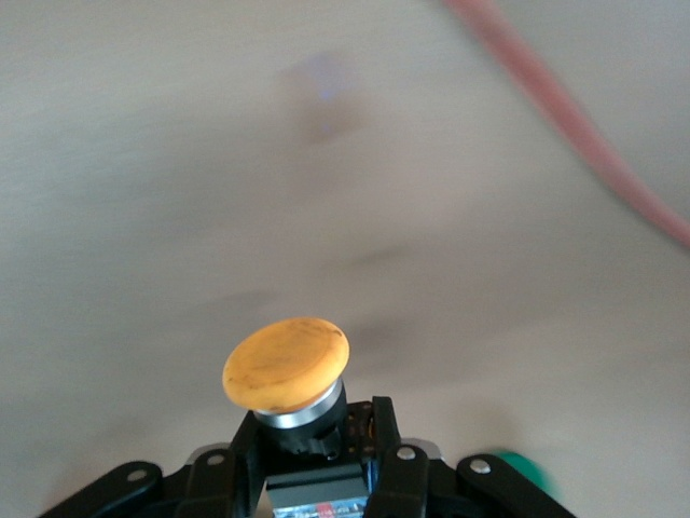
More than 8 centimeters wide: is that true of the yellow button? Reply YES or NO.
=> NO
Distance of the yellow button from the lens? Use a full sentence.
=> The estimated depth of the yellow button from the camera is 11.8 centimeters.
